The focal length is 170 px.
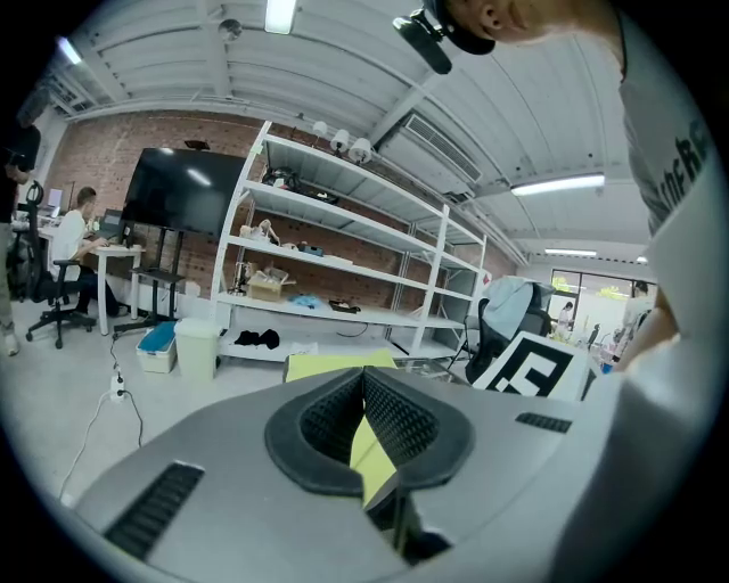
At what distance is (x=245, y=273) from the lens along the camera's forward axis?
1.172m

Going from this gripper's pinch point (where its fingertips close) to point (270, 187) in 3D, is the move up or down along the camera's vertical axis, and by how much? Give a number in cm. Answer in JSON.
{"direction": "up", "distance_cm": 75.6}

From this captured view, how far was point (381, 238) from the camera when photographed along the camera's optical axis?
1879 mm

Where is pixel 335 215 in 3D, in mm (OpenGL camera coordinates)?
(-222, 611, -1421)

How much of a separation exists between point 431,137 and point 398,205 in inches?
33.80

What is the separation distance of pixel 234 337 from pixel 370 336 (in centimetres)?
157.7

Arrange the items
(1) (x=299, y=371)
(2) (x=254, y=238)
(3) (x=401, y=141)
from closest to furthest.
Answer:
(1) (x=299, y=371) → (2) (x=254, y=238) → (3) (x=401, y=141)

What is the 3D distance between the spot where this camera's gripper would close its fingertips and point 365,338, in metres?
2.084

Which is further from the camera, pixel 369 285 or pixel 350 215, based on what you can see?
pixel 369 285

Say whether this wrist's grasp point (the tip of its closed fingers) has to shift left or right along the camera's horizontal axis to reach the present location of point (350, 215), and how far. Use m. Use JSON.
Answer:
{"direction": "left", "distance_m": 0.094}

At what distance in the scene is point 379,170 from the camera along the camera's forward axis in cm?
203.1

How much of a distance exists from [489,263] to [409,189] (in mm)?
2758

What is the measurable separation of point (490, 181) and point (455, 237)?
1157 millimetres

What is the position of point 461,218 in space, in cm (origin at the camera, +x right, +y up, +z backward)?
(189.1, 127.4, -282.2)

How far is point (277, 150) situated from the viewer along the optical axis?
1130mm

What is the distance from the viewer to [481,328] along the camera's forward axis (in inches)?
42.27

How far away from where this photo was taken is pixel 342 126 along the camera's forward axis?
5.742 ft

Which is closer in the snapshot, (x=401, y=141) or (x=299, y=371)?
(x=299, y=371)

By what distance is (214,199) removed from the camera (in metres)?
1.029

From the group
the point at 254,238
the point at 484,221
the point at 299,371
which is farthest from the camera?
the point at 484,221

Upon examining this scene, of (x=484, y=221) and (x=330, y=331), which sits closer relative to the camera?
(x=330, y=331)

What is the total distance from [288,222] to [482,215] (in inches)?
118.87

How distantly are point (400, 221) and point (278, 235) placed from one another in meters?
1.556

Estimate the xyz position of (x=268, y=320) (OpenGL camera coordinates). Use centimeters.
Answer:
(-99.2, -37.3, -168.6)

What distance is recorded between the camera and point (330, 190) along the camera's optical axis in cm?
176.9

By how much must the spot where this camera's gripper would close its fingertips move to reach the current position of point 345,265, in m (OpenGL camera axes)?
(-0.130, 0.213, -1.241)

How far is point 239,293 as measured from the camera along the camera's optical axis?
3.707 feet
